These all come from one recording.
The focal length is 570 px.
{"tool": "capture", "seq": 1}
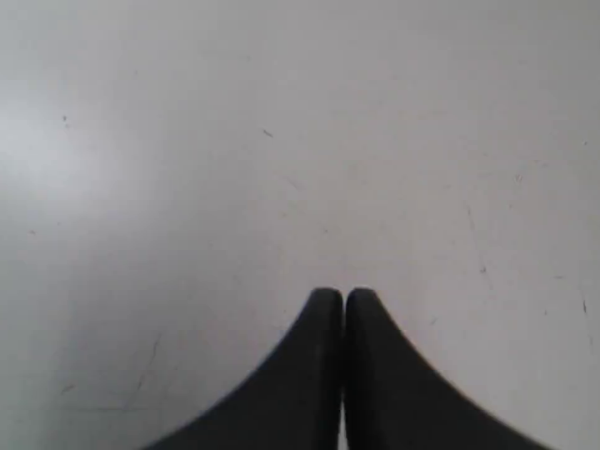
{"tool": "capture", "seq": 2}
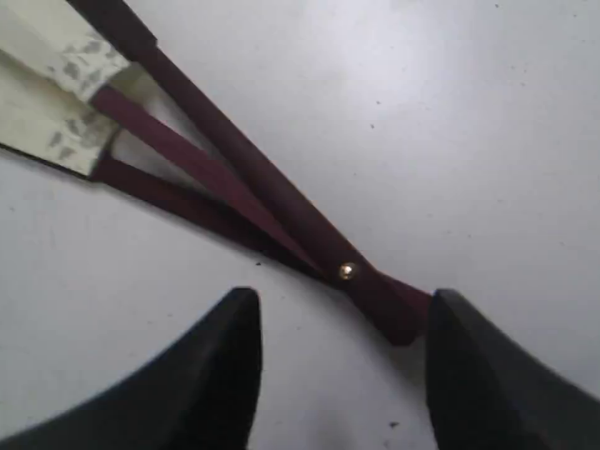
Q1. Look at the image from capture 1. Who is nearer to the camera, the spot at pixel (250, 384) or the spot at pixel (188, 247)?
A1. spot at pixel (250, 384)

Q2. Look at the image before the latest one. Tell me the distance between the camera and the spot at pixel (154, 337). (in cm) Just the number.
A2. 30.3

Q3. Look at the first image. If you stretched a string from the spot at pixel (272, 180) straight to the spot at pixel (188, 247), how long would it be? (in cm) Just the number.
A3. 6.0

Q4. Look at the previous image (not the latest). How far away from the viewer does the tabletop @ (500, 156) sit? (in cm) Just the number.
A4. 32.0

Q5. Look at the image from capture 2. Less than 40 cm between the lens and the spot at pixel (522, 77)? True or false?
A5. True

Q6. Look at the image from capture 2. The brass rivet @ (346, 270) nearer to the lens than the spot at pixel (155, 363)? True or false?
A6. False

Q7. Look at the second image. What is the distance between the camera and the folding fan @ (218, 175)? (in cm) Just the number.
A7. 19.8

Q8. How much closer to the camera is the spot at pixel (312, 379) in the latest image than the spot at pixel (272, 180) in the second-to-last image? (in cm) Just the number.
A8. 13.7

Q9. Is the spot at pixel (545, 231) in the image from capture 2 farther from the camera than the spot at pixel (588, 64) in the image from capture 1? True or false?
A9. False

